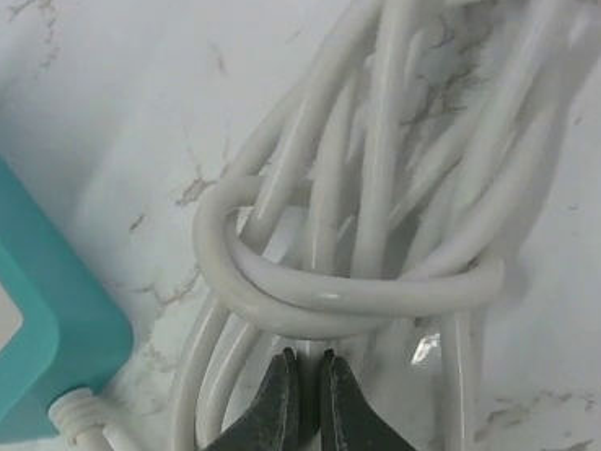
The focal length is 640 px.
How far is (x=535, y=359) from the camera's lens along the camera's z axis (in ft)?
0.494

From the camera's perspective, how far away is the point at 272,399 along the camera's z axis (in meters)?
0.112

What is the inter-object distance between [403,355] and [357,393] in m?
0.046

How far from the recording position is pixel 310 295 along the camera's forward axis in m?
0.126

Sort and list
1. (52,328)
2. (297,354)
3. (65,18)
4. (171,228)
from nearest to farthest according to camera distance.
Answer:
1. (297,354)
2. (52,328)
3. (171,228)
4. (65,18)

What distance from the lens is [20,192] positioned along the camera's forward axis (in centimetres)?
20.7

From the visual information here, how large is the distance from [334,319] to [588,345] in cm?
6.5

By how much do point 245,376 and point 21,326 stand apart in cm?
6.0

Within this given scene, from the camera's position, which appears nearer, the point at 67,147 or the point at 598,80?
the point at 598,80

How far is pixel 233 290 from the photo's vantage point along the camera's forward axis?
0.424 feet

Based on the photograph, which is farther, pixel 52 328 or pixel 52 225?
pixel 52 225

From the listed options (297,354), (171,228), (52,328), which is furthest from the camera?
(171,228)

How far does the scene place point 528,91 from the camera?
0.148m

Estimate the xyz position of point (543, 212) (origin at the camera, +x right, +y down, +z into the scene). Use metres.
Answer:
(0.060, -0.003, 0.156)

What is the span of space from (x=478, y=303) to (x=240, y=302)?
1.92 inches

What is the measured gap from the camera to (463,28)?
17.3 centimetres

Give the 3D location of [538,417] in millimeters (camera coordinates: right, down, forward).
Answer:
(57, 46, 148)

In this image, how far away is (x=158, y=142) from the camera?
20.0 centimetres

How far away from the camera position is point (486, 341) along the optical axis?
6.11 inches

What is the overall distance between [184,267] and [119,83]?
0.065 m

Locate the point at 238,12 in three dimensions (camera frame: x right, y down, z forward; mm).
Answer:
(-18, -64, 198)

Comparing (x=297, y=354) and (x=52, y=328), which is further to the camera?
(x=52, y=328)

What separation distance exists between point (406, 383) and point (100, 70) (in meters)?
0.139
